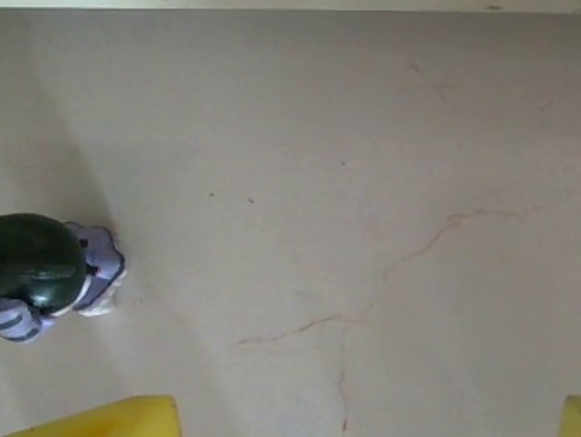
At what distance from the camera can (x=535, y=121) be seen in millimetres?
209

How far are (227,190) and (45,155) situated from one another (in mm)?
71

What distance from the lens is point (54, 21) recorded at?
0.253 meters

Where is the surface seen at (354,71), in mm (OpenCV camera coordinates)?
(22, -49, 224)

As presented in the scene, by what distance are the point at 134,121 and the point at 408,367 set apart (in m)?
0.127

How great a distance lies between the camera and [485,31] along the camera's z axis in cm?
21.3

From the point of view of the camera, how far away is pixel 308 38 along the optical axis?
0.228 meters

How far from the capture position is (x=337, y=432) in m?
0.227

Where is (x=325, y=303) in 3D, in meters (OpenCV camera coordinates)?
(0.012, 0.028, 0.227)

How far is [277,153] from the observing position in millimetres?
231

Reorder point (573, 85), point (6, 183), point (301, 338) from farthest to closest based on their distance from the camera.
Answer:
point (6, 183) → point (301, 338) → point (573, 85)

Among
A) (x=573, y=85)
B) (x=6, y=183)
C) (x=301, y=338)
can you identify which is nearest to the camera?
(x=573, y=85)

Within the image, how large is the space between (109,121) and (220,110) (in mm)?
42

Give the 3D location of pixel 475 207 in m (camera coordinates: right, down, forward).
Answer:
(0.060, -0.004, 0.214)

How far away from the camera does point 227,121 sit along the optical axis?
236 millimetres

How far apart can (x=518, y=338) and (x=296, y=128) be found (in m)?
0.100

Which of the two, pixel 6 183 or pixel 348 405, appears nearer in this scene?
pixel 348 405

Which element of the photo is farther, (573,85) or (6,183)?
(6,183)

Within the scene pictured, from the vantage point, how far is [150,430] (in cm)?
8.6

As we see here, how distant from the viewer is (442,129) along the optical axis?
8.53 inches

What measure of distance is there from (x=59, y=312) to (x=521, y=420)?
0.482ft

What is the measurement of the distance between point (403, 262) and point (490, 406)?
5.4 cm
